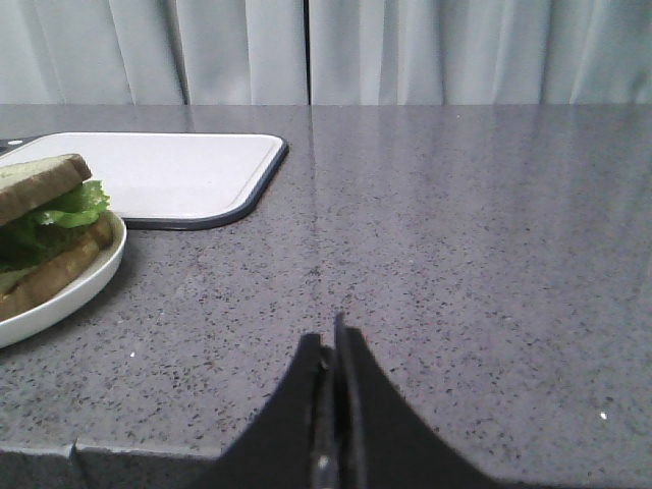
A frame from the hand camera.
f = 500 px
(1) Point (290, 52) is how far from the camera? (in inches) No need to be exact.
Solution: Approx. 29 inches
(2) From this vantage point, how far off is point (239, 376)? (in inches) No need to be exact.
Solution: Approx. 10 inches
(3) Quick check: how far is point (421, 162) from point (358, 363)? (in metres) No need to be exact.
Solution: Approx. 0.45 metres
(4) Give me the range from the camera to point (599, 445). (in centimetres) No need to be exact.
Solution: Approx. 21 centimetres
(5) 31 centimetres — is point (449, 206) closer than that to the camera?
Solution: No
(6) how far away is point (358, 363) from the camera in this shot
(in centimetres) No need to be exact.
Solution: Approx. 10 centimetres
